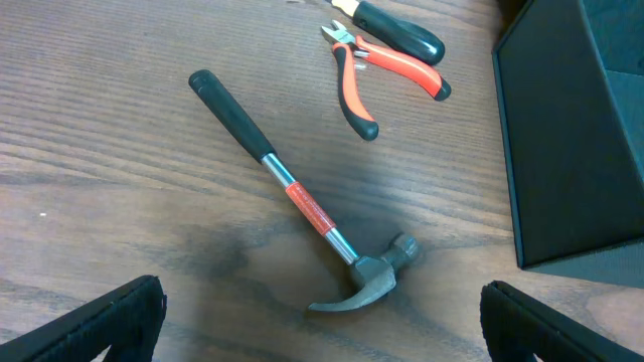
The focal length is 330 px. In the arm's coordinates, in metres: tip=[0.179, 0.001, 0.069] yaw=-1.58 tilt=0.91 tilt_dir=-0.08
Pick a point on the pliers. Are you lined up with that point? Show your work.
Pliers: at (352, 45)
Where the gripper would land if lowered straight down: (308, 315)
Error right in the picture ≈ 0.027 m
Error up in the picture ≈ 0.186 m
Picture right, in the arm's axes = (cos(yaw), sin(yaw)) = (cos(-1.58), sin(-1.58)) = (-0.009, -1.000)
Picture up, in the arm's axes = (-sin(yaw), cos(yaw)) = (1.000, -0.009)
Move = error right × picture right + error up × picture up = 0.027 × (-0.009, -1.000) + 0.186 × (1.000, -0.009) = (0.186, -0.029) m
Target = tip + move = (0.179, 0.001) + (0.186, -0.029) = (0.365, -0.028) m
Length of the move = √(0.186² + (-0.029)²) = 0.188 m
Lined up (within 0.02 m)? 0.188 ≥ 0.02, so no
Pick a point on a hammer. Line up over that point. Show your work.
Hammer: at (374, 270)
Where the gripper would land if lowered straight down: (308, 315)
Error right in the picture ≈ 0.033 m
Error up in the picture ≈ 0.020 m
Picture right, in the arm's axes = (cos(yaw), sin(yaw)) = (cos(-1.58), sin(-1.58)) = (-0.009, -1.000)
Picture up, in the arm's axes = (-sin(yaw), cos(yaw)) = (1.000, -0.009)
Move = error right × picture right + error up × picture up = 0.033 × (-0.009, -1.000) + 0.020 × (1.000, -0.009) = (0.020, -0.033) m
Target = tip + move = (0.179, 0.001) + (0.020, -0.033) = (0.199, -0.032) m
Length of the move = √(0.020² + (-0.033)²) = 0.039 m
Lined up before moving (within 0.02 m)? 0.039 ≥ 0.02, so no
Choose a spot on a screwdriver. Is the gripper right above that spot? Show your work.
Screwdriver: at (408, 38)
Where the gripper would land if lowered straight down: (308, 315)
Error right in the picture ≈ 0.068 m
Error up in the picture ≈ 0.192 m
Picture right, in the arm's axes = (cos(yaw), sin(yaw)) = (cos(-1.58), sin(-1.58)) = (-0.009, -1.000)
Picture up, in the arm's axes = (-sin(yaw), cos(yaw)) = (1.000, -0.009)
Move = error right × picture right + error up × picture up = 0.068 × (-0.009, -1.000) + 0.192 × (1.000, -0.009) = (0.191, -0.070) m
Target = tip + move = (0.179, 0.001) + (0.191, -0.070) = (0.370, -0.069) m
Length of the move = √(0.191² + (-0.070)²) = 0.203 m
Lined up (within 0.02 m)? 0.203 ≥ 0.02, so no
